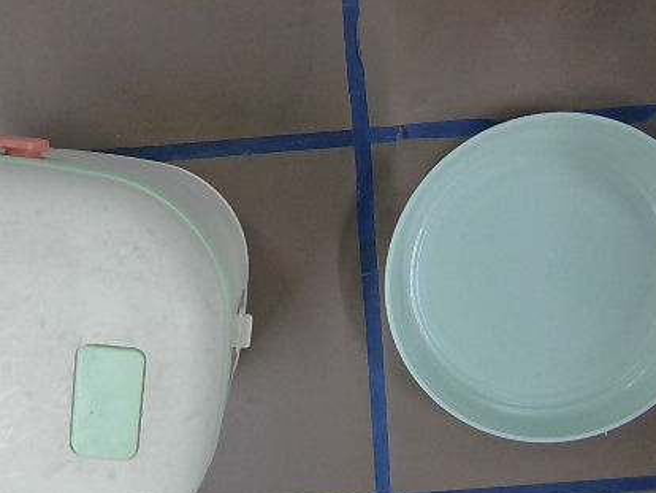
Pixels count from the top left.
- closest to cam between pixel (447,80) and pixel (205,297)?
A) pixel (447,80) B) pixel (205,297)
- B) pixel (205,297)
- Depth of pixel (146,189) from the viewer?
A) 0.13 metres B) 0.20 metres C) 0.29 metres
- C) 0.29 metres
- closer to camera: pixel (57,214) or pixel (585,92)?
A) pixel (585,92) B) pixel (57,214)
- B) pixel (57,214)
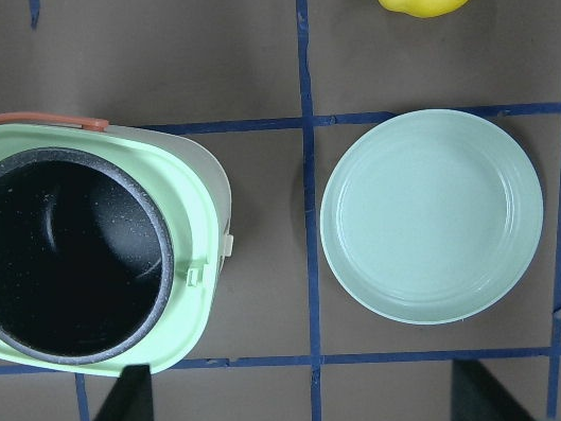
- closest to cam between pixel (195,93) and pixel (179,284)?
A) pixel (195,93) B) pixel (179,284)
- B) pixel (179,284)
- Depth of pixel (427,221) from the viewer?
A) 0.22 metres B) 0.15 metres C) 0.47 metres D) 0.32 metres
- C) 0.47 metres
